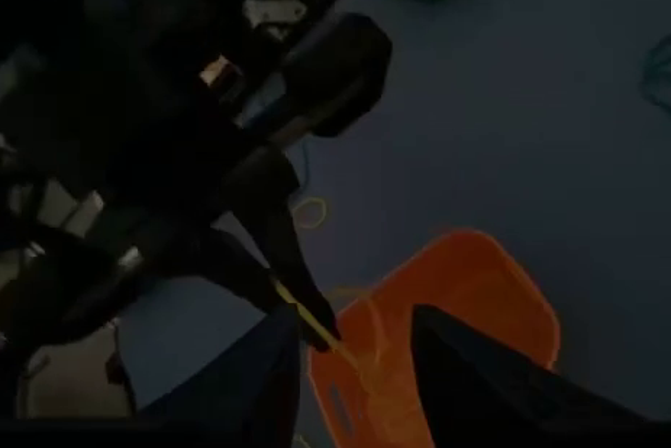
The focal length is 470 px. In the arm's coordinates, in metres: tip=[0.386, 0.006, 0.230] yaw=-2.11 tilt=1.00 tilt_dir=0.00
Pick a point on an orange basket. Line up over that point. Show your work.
Orange basket: pixel (484, 305)
Where the gripper would land: (583, 409)
Error right in the picture ≈ -0.046 m
Error up in the picture ≈ 0.073 m
Picture right, in the arm's axes = (cos(yaw), sin(yaw)) = (cos(-2.11), sin(-2.11)) = (-0.513, -0.858)
Picture up, in the arm's axes = (-sin(yaw), cos(yaw)) = (0.858, -0.513)
Move = error right × picture right + error up × picture up = -0.046 × (-0.513, -0.858) + 0.073 × (0.858, -0.513) = (0.086, 0.002) m
Target = tip + move = (0.386, 0.006) + (0.086, 0.002) = (0.472, 0.008) m
Length of the move = √(0.086² + 0.002²) = 0.086 m
Lined up before the move (within 0.02 m)? 0.086 ≥ 0.02, so no
